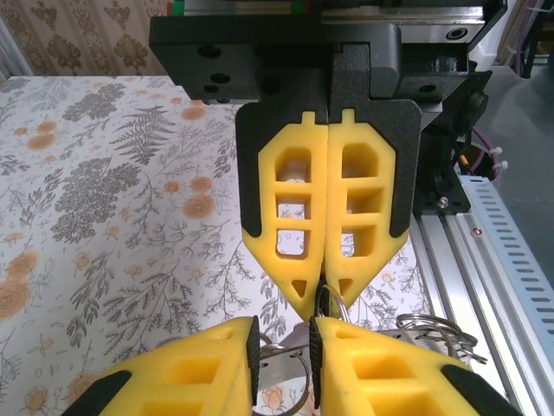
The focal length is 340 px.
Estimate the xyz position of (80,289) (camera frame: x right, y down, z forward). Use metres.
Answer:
(-0.209, 0.084, 0.350)

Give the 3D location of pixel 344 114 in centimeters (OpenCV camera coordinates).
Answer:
(1.8, -2.6, 9.3)

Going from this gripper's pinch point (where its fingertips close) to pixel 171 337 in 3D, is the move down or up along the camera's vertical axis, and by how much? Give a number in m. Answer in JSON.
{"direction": "down", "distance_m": 0.087}

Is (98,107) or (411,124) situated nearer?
(411,124)

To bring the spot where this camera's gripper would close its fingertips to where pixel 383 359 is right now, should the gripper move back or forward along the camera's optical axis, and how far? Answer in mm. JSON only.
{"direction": "back", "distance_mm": 23}

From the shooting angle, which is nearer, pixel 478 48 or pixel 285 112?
pixel 285 112

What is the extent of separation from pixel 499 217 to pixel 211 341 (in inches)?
17.08

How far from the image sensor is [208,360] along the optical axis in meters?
0.07

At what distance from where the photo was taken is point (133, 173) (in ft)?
1.54

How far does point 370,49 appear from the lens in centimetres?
9.0

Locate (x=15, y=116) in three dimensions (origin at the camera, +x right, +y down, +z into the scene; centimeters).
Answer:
(-45.3, -15.7, 57.0)

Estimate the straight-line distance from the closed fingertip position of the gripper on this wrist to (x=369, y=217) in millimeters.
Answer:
40

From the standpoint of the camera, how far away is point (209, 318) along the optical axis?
1.073 feet

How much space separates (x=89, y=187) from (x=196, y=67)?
419 millimetres

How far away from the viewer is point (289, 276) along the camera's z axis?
103 mm

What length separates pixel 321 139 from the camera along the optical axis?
0.310 feet

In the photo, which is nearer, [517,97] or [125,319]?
[125,319]

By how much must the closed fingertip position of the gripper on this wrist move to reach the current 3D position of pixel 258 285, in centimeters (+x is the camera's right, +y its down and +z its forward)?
(-2.4, 4.5, 25.6)

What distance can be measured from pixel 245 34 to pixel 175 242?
0.33 metres

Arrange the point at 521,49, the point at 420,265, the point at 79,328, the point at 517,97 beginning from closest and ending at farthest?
the point at 79,328, the point at 420,265, the point at 517,97, the point at 521,49

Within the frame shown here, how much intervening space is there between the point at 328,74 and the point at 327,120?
0.01 metres

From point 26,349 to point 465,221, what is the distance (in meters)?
0.48

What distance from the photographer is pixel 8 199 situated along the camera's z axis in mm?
439

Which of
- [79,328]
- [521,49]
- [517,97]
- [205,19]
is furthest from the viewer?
[521,49]

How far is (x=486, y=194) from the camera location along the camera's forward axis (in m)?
0.43

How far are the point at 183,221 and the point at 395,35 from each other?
1.175 ft

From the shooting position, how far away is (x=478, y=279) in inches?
13.85
